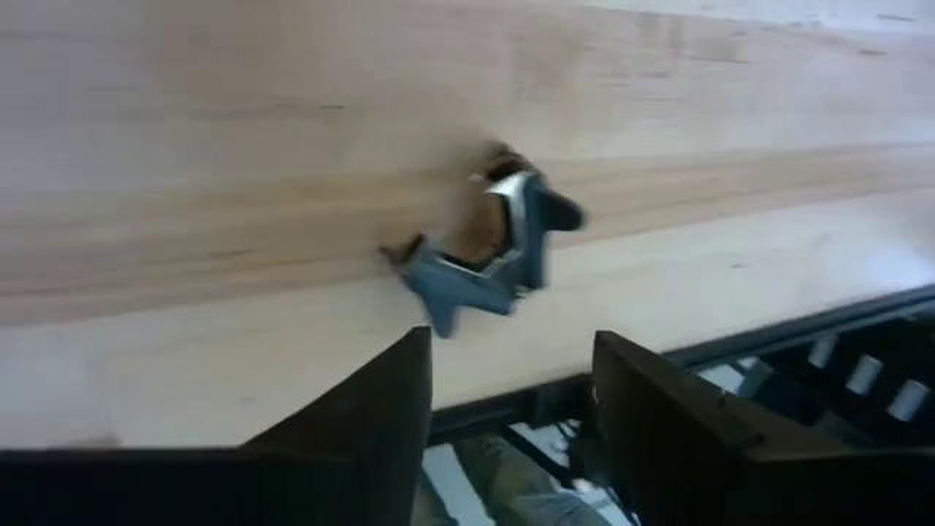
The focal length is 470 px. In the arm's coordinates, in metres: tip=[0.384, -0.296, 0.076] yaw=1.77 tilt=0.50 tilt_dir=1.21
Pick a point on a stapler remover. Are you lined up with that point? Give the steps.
Stapler remover: pixel (528, 246)
Spot straight below the gripper: (444, 258)
Error right in the image ≈ 0.028 m
Error up in the image ≈ -0.002 m
Image right, in the arm's axes = (cos(yaw), sin(yaw)) = (cos(1.77), sin(1.77)) = (-0.198, 0.980)
Image up, in the arm's axes = (-sin(yaw), cos(yaw)) = (-0.980, -0.198)
Move = error right × image right + error up × image up = 0.028 × (-0.198, 0.980) + (-0.002) × (-0.980, -0.198) = (-0.004, 0.028) m
Target = tip + move = (0.384, -0.296) + (-0.004, 0.028) = (0.380, -0.268) m
Length of the move = √((-0.004)² + 0.028²) = 0.028 m
Lined up (within 0.02 m)? 0.028 ≥ 0.02, so no
